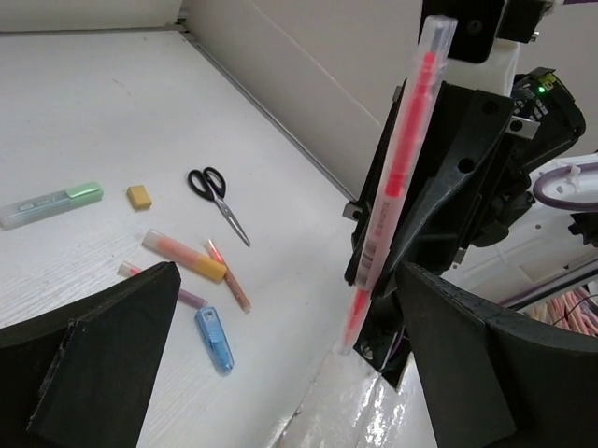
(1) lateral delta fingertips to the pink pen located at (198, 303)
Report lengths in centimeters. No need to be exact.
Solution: Left: 13 cm
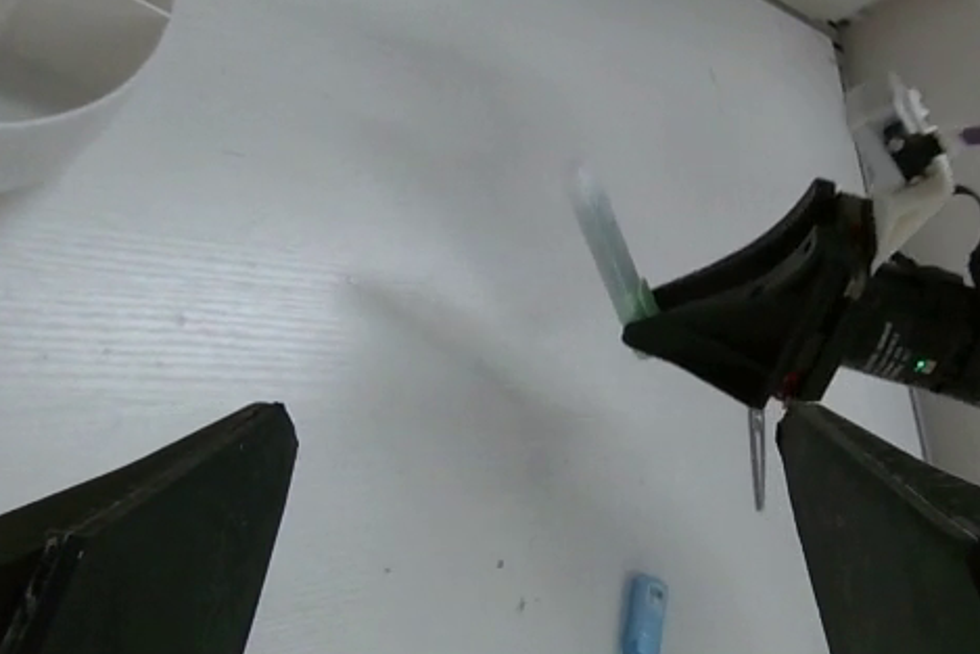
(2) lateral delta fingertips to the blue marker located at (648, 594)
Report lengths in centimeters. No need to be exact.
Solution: Right: 6 cm
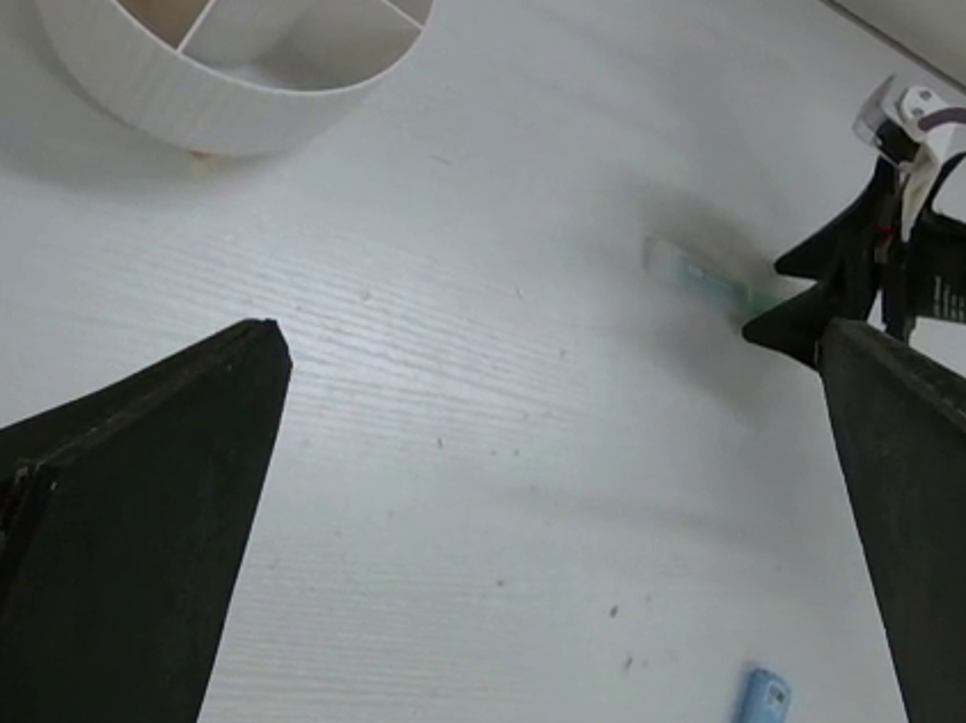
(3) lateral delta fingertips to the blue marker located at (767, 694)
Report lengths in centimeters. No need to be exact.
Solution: Right: 11 cm
